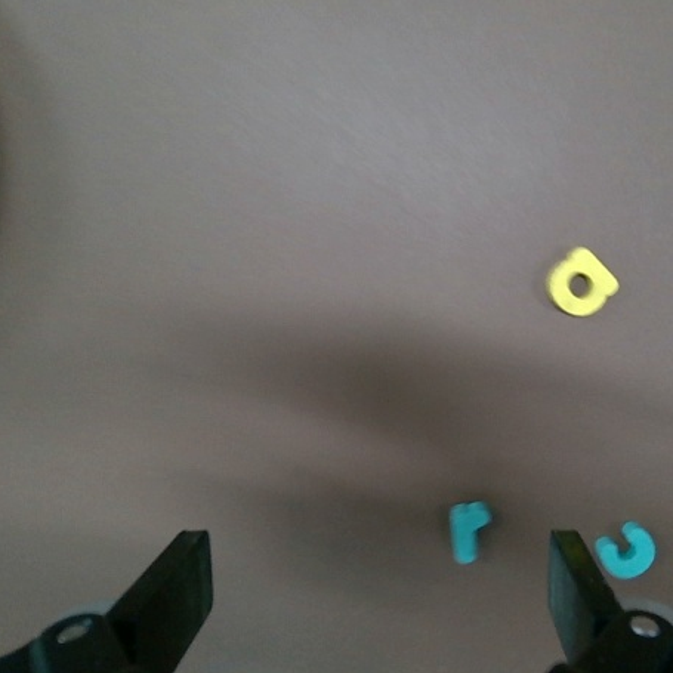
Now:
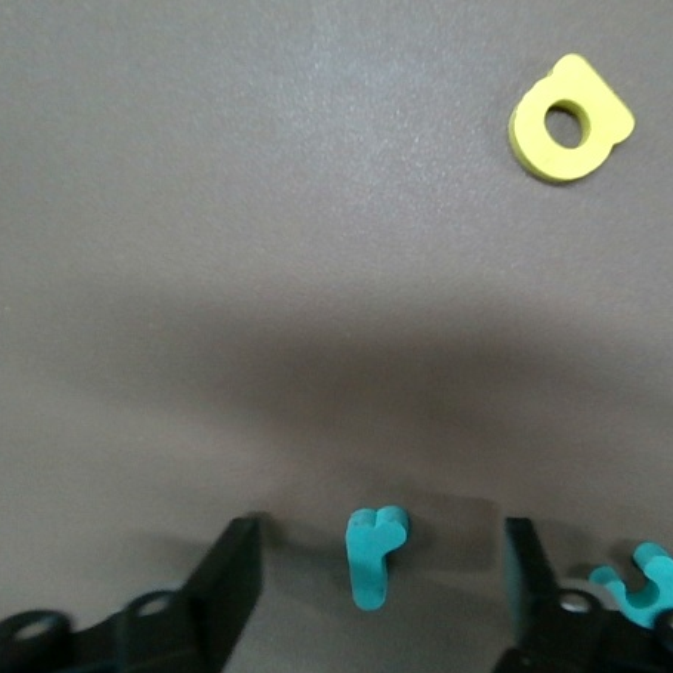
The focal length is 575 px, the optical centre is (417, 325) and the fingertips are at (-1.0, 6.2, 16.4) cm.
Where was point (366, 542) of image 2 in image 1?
[463, 523]
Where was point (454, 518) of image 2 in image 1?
[514, 507]
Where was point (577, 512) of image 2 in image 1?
[589, 504]
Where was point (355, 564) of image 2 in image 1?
[456, 536]
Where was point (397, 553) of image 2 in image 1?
[480, 530]
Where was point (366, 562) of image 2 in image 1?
[463, 535]
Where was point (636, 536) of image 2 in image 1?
[624, 517]
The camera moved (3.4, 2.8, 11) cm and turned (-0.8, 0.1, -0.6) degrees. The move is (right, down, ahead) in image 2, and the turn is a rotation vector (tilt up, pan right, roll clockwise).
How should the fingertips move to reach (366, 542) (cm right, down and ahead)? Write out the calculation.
Same point in image 1: (463, 523)
Lens distortion: small
Without the rotation = (463, 523) rotated by (0.8, -0.1, 0.6) degrees = (460, 514)
Disparity in x = 460 - 366 = 94 px
Pixels from centre = 460 - 417 = 43 px
Depth = (focal length · move right - pixels from centre · move ahead) / disparity = (575 · 3.4 - 43 · 11) / 94 = (1955 - 473) / 94 = 1482 / 94 = 15.8 cm
Right of the camera = (x - centre x) · depth / focal length = (366 - 417) · 15.8 / 575 = -1.4 cm
Down from the camera = (y - centre y) · depth / focal length = (542 - 325) · 15.8 / 575 = 6.0 cm
Offset = (right, down, depth) - fingertips = (-1.4, 6.0, 15.8) - (-1.0, 6.2, 16.4) = (-0.4, -0.2, -0.6) cm
Between the fingers? yes
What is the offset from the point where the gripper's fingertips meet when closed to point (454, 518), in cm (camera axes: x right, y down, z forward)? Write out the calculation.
Same point in image 1: (514, 507)
Lens distortion: small
Without the rotation = (514, 507) rotated by (0.8, -0.1, 0.6) degrees = (511, 499)
Disparity in x = 511 - 454 = 57 px
Pixels from centre = 511 - 417 = 94 px
Depth = (focal length · move right - pixels from centre · move ahead) / disparity = (575 · 3.4 - 94 · 11) / 57 = (1955 - 1034) / 57 = 921 / 57 = 16.2 cm
Right of the camera = (x - centre x) · depth / focal length = (454 - 417) · 16.2 / 575 = 1.0 cm
Down from the camera = (y - centre y) · depth / focal length = (518 - 325) · 16.2 / 575 = 5.4 cm
Offset = (right, down, depth) - fingertips = (1.0, 5.4, 16.2) - (-1.0, 6.2, 16.4) = (2.0, -0.8, -0.2) cm
Between the fingers? maybe
